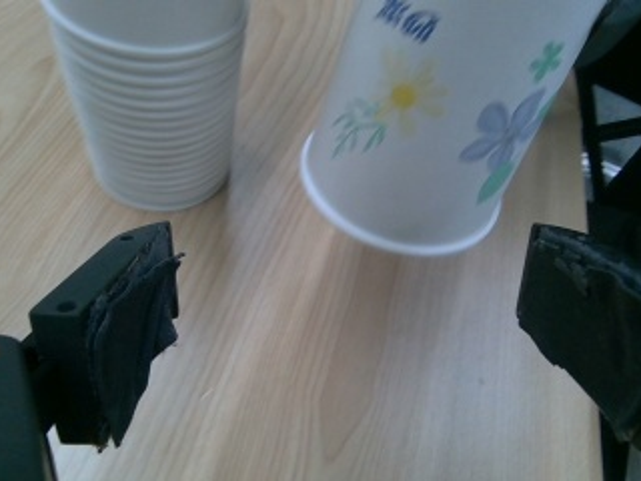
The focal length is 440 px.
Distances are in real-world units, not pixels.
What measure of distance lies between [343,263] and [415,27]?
14.8 centimetres

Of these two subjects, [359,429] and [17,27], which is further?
[17,27]

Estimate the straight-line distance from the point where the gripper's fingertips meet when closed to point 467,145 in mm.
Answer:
39

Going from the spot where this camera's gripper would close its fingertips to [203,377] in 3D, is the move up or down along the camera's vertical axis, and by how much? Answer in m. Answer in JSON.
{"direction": "down", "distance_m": 0.056}

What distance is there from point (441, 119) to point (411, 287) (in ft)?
0.46

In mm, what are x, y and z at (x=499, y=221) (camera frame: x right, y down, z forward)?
(110, -12, 272)

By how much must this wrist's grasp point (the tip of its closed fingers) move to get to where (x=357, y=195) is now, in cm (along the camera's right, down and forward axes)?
(0.4, -1.5, 0.9)

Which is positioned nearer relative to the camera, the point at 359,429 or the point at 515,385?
the point at 359,429

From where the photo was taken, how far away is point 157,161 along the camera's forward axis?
18.7cm

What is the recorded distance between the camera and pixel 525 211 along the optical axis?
11.09 inches

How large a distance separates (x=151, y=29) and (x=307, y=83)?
169 millimetres

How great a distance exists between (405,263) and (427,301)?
0.077 feet

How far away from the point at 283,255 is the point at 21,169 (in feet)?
0.45

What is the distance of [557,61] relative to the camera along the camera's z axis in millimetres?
97

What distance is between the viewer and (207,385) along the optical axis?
0.18 m

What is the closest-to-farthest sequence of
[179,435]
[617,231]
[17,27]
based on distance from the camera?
[179,435], [17,27], [617,231]

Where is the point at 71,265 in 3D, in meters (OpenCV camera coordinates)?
(-0.114, 0.011, 0.193)

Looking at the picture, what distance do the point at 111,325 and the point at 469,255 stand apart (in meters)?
0.22

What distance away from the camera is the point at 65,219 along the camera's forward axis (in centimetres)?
20.4

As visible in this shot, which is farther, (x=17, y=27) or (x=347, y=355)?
(x=17, y=27)

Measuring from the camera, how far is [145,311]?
0.08 metres

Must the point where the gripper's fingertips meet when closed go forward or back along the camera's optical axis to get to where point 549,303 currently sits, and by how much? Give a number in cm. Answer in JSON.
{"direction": "back", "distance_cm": 3.5}

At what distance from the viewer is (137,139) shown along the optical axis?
175 mm

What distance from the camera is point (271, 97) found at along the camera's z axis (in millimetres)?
279

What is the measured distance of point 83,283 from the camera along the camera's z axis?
0.06 m

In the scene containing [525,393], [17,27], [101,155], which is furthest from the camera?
[17,27]

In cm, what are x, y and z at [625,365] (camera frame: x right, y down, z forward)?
(4.2, 1.7, 6.0)
